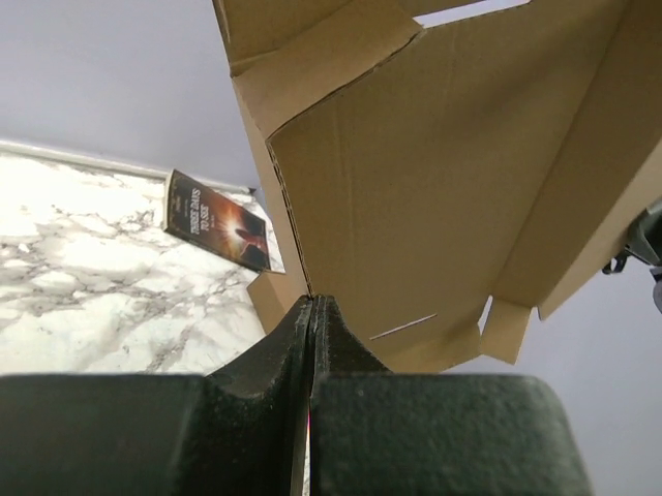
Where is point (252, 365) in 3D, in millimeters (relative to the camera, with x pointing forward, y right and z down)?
(83, -17, 23)

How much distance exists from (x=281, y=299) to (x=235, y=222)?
205mm

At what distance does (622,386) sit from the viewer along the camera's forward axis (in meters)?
0.66

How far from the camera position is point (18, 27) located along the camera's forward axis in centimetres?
42.7

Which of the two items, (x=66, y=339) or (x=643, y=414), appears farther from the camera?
(x=643, y=414)

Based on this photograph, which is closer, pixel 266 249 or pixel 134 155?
pixel 134 155

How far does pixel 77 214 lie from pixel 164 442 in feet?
1.89

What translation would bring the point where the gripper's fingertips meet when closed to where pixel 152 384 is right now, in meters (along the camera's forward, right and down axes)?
(-0.116, -0.008, -0.008)

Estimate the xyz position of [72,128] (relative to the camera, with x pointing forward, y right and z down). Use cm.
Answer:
(55.7, -36.4, -17.3)

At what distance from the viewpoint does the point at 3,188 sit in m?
0.46

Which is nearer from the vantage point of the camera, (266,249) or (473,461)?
(473,461)

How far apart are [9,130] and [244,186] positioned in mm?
471

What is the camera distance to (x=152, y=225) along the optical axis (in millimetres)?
602

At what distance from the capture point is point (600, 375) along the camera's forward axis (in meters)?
0.67

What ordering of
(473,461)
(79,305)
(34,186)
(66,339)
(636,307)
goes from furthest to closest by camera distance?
(636,307) > (34,186) > (79,305) > (66,339) > (473,461)

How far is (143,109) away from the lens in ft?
1.97

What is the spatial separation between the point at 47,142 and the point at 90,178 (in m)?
0.07

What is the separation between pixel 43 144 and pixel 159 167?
190 millimetres

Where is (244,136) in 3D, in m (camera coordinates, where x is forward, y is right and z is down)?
(0.794, -0.177, -0.229)

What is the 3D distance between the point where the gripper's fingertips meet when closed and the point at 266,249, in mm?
645

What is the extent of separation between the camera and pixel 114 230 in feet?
1.76

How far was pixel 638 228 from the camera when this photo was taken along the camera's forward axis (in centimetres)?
28.2

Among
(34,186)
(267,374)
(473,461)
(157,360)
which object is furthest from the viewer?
(34,186)

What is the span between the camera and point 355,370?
7.9 centimetres

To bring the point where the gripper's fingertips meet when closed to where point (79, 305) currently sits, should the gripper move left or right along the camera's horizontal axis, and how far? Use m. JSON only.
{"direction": "left", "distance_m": 0.267}

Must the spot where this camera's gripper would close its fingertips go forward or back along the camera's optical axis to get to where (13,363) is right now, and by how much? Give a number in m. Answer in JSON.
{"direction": "forward", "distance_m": 0.201}

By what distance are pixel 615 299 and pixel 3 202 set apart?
866 mm
